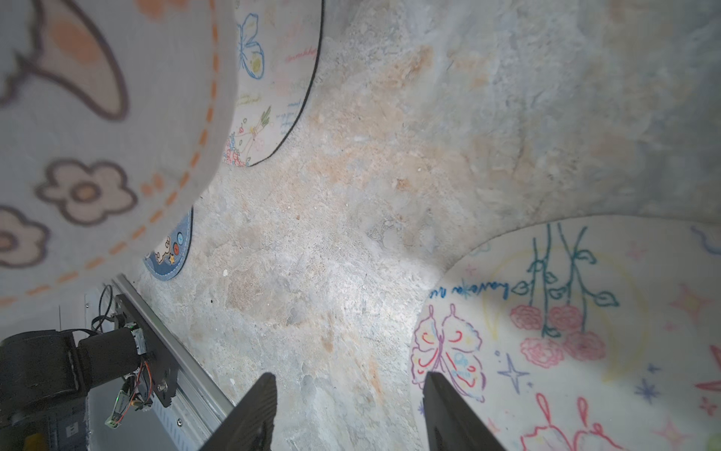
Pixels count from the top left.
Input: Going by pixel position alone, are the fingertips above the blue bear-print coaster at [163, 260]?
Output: no
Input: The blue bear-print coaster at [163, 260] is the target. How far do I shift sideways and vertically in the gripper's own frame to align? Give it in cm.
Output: 25.4 centimetres left / 9.1 centimetres down
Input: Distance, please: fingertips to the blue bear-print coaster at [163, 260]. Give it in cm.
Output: 35.3 centimetres
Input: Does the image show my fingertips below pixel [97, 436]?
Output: no
